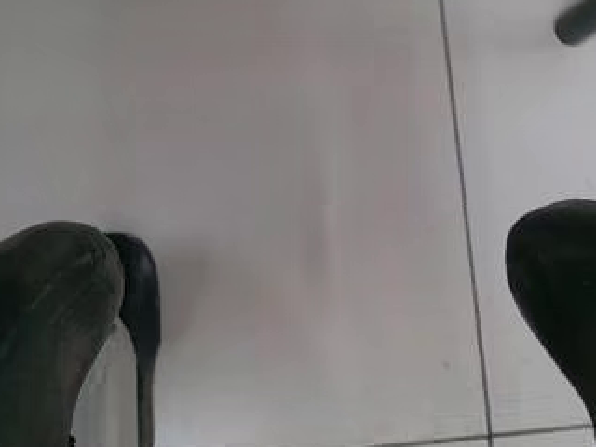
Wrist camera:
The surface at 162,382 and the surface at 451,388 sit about 0.229 m from each other.
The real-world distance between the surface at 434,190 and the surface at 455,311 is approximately 0.098 m.
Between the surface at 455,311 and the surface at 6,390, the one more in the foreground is the surface at 6,390.
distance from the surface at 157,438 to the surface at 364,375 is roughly 0.170 m
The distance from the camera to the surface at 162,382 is 0.597 m.
